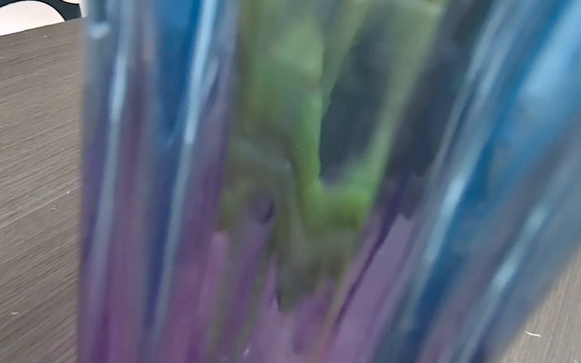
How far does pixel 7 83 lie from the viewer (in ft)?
0.963

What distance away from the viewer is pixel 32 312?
170 millimetres

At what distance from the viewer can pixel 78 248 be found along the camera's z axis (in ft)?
0.660

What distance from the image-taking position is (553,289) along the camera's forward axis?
263 millimetres

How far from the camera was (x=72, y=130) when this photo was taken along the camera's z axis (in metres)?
0.271

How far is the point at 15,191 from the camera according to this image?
0.219 metres

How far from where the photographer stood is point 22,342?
0.159 m

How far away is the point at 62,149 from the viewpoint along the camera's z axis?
255 mm

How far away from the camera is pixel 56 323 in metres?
0.169
